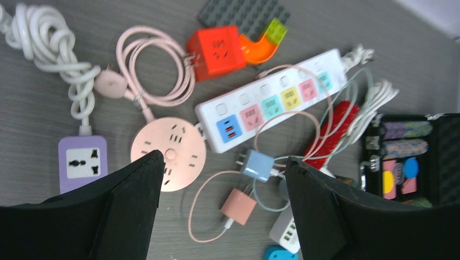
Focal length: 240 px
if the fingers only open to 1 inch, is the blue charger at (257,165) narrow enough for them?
Nope.
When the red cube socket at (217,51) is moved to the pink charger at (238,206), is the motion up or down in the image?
Down.
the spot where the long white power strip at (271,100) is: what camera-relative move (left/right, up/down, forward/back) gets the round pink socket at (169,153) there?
Right by 6 inches / up by 3 inches / forward by 3 inches.
